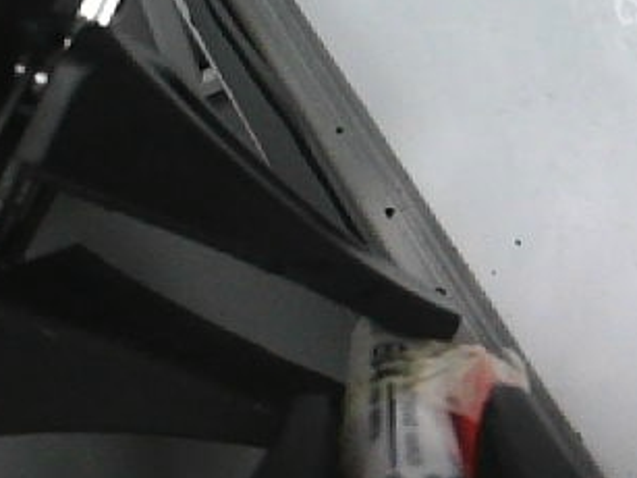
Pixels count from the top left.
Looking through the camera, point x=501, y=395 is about 0.111 meters away.
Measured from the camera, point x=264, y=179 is 0.153 meters away.
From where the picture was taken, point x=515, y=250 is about 0.267 meters away.
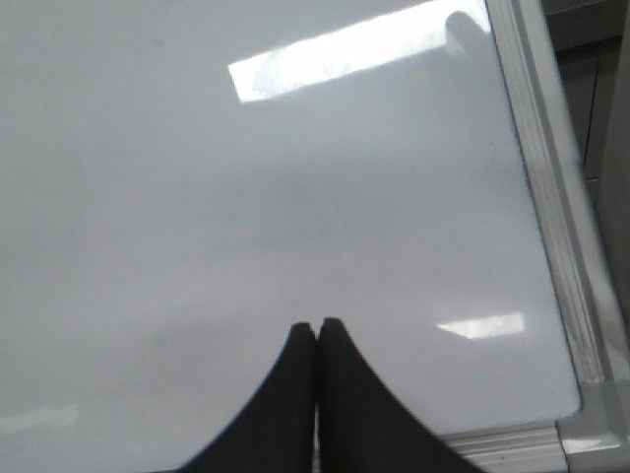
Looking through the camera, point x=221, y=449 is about 0.066 meters away.
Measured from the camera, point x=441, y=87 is 0.205 meters away.
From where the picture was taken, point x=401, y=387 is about 0.191 meters away.
